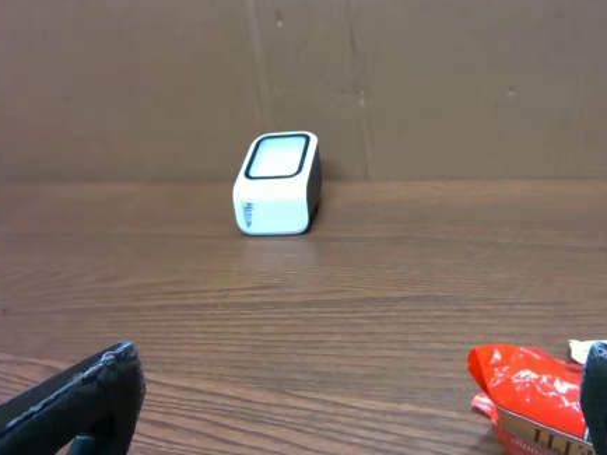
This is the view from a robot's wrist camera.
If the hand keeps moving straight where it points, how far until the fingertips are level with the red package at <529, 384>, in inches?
4.3 in
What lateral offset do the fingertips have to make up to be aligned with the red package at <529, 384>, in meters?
0.091 m right
